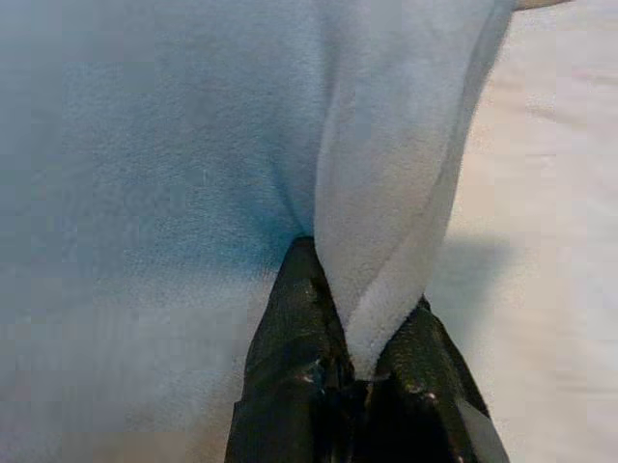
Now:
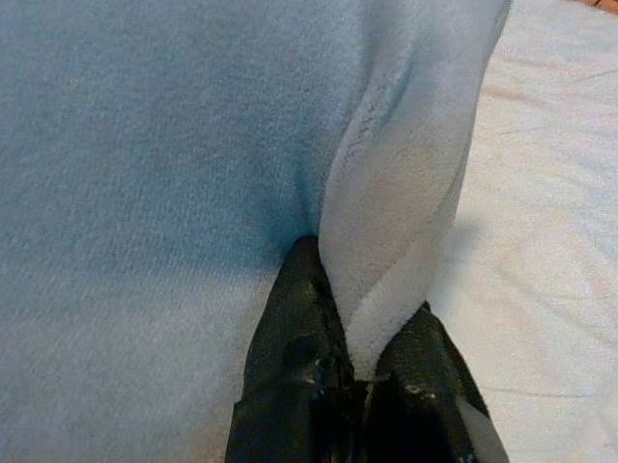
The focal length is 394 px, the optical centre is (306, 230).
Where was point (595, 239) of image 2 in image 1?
[590, 292]
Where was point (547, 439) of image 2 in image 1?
out of view
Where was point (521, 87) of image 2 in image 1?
[573, 119]
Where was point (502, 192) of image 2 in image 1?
[510, 230]
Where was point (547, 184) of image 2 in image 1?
[561, 227]
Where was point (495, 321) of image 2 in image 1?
hidden
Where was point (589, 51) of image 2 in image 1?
out of view
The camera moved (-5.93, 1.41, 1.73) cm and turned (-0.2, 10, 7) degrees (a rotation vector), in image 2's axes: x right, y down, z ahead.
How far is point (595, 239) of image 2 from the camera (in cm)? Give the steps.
Same point in image 1: (590, 292)
Lens distortion: small
Without the rotation = (590, 292) rotated by (0.2, -10, -7) degrees = (501, 257)
Parallax in x = 501 - 595 = -94 px
Pixels from centre = 501 - 306 = 195 px
Depth = (focal length * move right - pixels from centre * move ahead) / parallax = (394 * (-5.93) - 195 * 1.73) / (-94) = (-2336.42 - 337.35) / (-94) = -2673.77 / (-94) = 28.4 cm
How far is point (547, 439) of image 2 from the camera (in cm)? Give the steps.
Same point in image 1: out of view, so can't triangulate
Estimated depth ~ 19.3 cm
